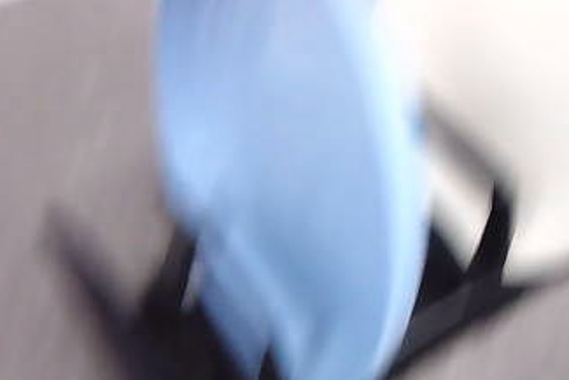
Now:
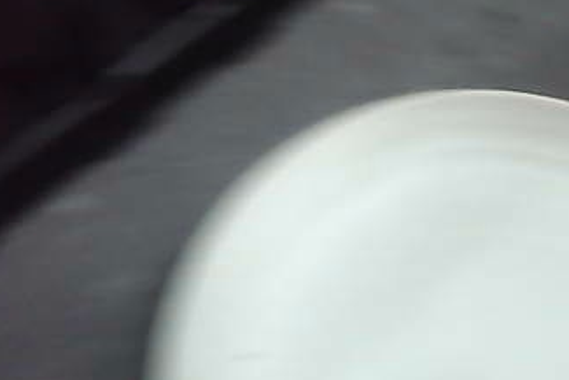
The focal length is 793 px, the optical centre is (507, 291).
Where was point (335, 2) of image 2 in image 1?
out of view
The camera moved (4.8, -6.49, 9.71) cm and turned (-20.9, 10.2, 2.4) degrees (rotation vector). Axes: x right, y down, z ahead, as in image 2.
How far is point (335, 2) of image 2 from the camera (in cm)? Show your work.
Match in image 1: out of view, so can't triangulate
Depth by eye ≈ 31.5 cm
